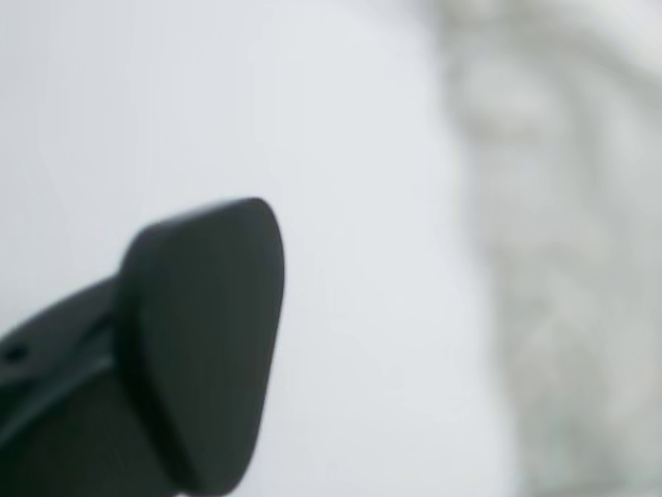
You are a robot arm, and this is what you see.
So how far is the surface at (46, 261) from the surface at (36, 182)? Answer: 3.4 centimeters
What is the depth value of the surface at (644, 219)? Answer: 22.1 centimeters
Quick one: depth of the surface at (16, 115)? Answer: 34.3 centimeters
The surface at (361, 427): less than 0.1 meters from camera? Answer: No
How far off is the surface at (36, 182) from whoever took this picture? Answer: 33.8 centimeters
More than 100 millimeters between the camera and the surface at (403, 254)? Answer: Yes
